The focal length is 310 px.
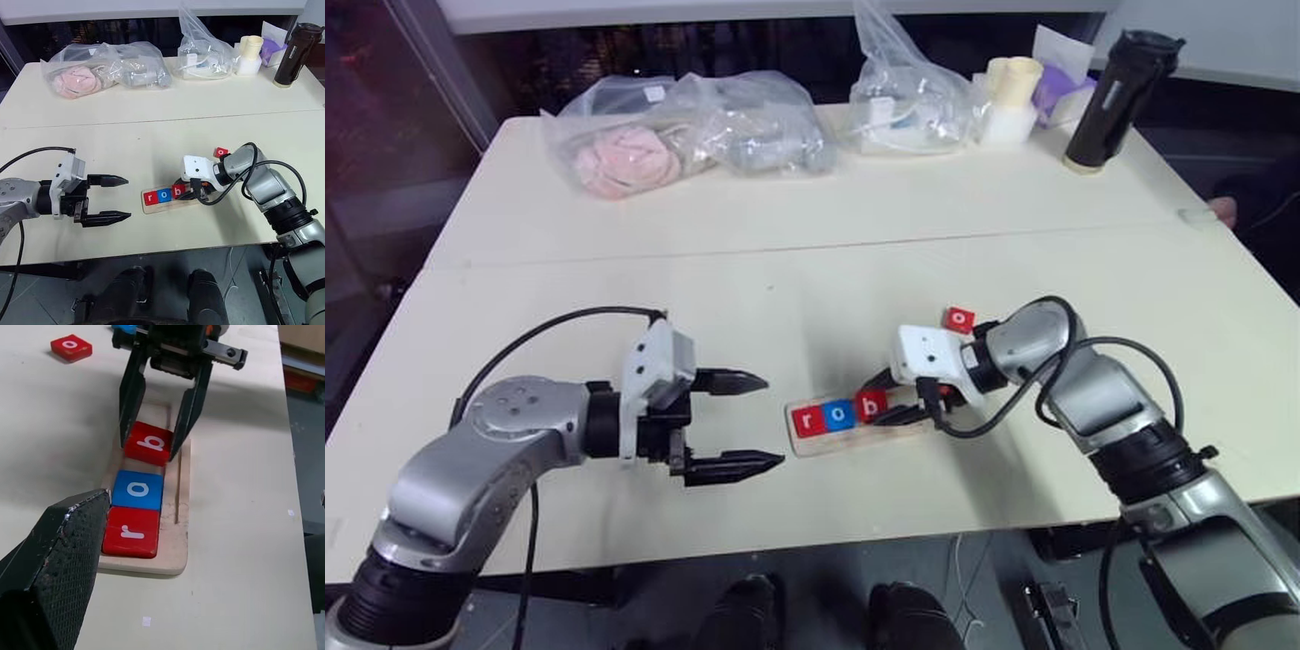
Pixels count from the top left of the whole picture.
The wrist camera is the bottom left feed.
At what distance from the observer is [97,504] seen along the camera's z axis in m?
0.094

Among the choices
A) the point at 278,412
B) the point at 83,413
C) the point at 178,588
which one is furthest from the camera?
the point at 278,412

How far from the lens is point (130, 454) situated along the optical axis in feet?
0.748

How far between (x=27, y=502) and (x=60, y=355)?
18.2 cm

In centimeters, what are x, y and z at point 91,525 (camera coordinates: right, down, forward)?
(-1.9, 1.0, 8.8)

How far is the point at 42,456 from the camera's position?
0.759ft

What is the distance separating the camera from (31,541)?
69mm

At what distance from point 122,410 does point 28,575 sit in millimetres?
165

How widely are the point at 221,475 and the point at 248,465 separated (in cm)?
2.9

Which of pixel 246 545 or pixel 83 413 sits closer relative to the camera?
pixel 246 545

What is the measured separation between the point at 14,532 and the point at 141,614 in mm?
89

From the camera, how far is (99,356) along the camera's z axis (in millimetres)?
331

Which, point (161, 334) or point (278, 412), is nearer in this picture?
point (161, 334)

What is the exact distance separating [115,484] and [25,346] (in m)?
0.213

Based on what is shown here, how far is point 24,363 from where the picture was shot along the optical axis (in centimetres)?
30.4

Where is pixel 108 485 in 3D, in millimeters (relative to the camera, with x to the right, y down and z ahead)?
(-36, -2, 215)

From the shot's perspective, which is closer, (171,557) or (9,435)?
(171,557)

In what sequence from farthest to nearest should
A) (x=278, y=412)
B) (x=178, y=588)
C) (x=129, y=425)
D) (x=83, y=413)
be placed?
(x=278, y=412)
(x=83, y=413)
(x=129, y=425)
(x=178, y=588)

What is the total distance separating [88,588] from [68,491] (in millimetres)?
138

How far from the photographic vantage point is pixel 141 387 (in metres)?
0.214

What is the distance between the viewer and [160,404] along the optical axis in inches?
11.16

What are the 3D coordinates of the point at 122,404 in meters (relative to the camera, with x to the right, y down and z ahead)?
(-0.027, -0.056, 0.212)

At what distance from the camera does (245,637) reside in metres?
0.168
